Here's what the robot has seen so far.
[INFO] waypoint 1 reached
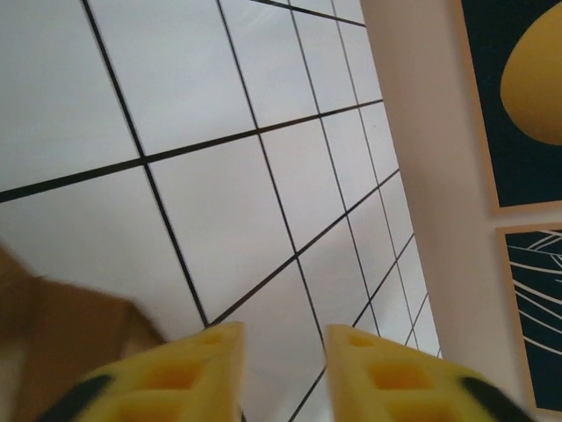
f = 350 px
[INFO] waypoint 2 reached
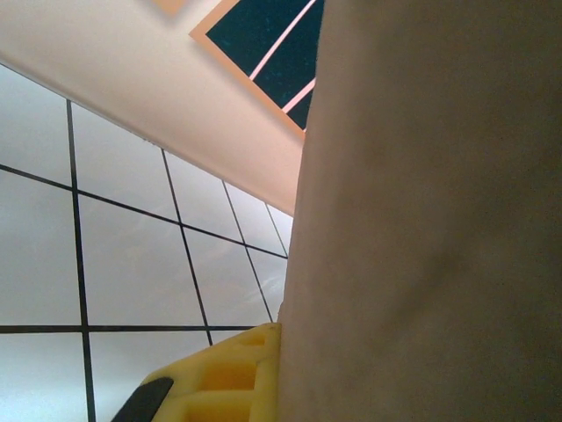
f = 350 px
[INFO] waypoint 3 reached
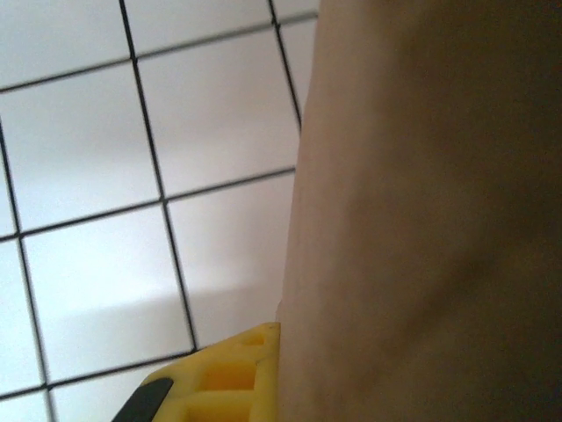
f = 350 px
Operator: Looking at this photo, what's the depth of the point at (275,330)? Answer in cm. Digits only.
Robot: 8.4
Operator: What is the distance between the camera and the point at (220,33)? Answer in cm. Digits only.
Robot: 23.5
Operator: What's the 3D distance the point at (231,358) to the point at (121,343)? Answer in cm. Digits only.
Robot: 18.7
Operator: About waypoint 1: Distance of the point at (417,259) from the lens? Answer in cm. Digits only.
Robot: 52.3
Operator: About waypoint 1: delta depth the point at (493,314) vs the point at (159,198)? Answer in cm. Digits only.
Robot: 37.1
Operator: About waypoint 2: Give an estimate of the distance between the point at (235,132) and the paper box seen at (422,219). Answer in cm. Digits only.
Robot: 41.3
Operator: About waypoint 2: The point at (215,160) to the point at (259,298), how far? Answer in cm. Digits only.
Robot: 19.7
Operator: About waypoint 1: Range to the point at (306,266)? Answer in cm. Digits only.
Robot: 28.7
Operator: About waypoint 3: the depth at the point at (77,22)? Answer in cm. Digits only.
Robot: 23.8
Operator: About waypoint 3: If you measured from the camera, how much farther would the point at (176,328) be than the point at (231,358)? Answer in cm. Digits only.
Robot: 15.2
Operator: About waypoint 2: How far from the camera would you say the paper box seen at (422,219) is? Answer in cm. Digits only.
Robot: 4.3
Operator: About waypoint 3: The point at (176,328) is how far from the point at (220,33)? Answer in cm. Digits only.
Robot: 19.9
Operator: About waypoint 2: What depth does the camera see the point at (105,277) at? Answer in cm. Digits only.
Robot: 22.3
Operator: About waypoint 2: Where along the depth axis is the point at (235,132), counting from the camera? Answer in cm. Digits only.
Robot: 43.6
